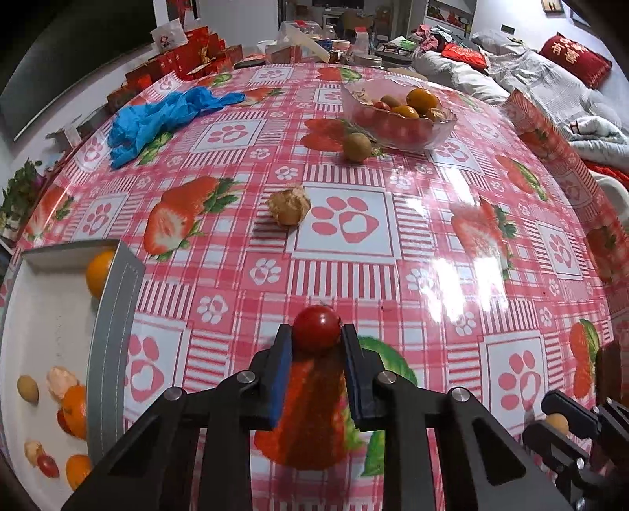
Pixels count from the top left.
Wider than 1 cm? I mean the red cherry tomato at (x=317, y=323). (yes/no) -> Yes
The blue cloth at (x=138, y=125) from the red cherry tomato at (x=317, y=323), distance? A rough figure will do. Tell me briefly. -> Roughly 37 cm in a straight line.
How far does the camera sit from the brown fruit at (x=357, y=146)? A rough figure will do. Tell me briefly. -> Roughly 19 cm.
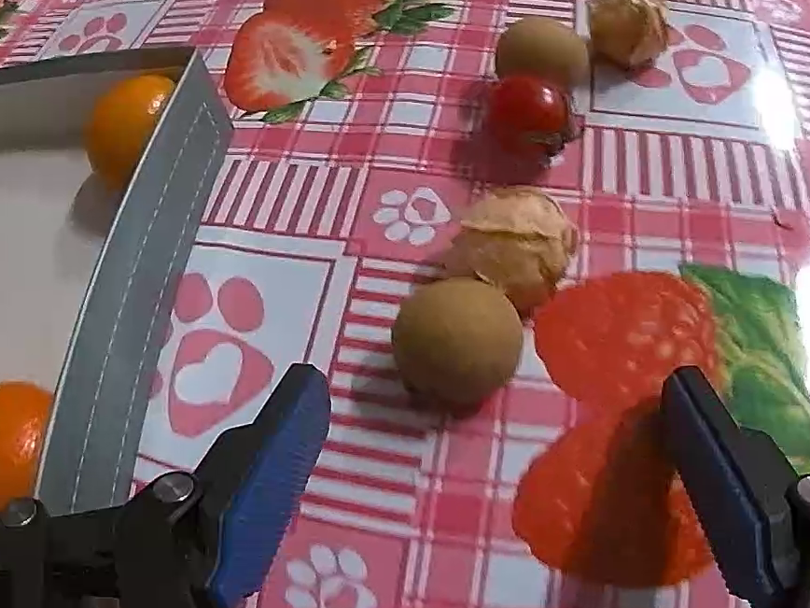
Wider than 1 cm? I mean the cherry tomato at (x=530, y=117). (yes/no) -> Yes
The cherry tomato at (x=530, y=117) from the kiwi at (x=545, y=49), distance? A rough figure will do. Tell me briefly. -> Roughly 3 cm in a straight line.
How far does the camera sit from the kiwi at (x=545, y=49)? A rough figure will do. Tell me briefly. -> Roughly 16 cm.
